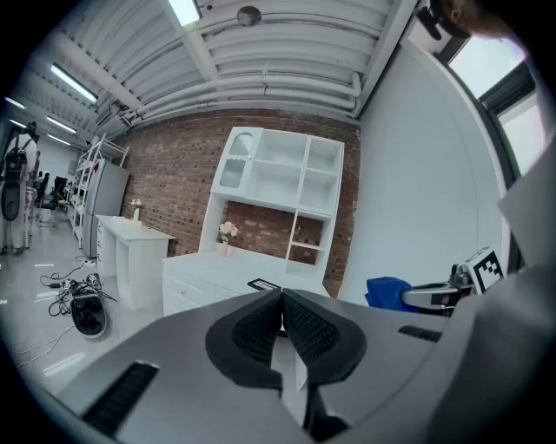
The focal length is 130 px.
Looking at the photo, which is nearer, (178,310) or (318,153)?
(178,310)

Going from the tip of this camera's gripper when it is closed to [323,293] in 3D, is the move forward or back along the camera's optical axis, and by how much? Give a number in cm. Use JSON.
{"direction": "forward", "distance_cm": 61.4}

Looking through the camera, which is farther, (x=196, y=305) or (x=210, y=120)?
(x=210, y=120)

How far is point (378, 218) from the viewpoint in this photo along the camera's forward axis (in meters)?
0.87

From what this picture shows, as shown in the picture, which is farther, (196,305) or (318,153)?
(318,153)

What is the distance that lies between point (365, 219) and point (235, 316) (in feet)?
4.09

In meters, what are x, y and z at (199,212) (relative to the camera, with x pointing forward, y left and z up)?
(1.327, 0.907, 0.124)

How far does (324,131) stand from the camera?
4.268 ft

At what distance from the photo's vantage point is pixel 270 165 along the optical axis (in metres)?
1.02

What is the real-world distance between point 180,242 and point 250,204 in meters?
0.99

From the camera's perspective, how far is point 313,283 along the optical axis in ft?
2.89

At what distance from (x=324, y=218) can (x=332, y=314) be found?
997 mm

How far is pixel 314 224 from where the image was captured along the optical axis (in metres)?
1.24

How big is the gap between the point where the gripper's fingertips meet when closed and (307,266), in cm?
108.9

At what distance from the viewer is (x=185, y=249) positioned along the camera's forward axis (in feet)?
4.30

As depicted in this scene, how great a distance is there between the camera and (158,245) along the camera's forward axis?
1.05 m

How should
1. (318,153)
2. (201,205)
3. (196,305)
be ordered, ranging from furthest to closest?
(201,205)
(318,153)
(196,305)

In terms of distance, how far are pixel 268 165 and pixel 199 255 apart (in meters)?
0.91

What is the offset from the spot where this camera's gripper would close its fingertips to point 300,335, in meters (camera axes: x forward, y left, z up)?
(-0.034, -0.006, -0.025)

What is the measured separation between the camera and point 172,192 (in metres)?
1.36

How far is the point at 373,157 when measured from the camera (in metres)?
1.01

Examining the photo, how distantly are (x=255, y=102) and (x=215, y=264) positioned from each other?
1.89 metres

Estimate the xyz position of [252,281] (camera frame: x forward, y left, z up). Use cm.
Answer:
(68.4, 15.7, -31.9)

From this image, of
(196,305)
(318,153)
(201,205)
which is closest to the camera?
(196,305)

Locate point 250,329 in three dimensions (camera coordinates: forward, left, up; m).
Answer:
(0.068, 0.019, -0.065)

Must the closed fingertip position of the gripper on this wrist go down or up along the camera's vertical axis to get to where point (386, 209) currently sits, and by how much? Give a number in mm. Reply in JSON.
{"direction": "up", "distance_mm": 158}

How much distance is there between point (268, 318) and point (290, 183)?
1.21 m
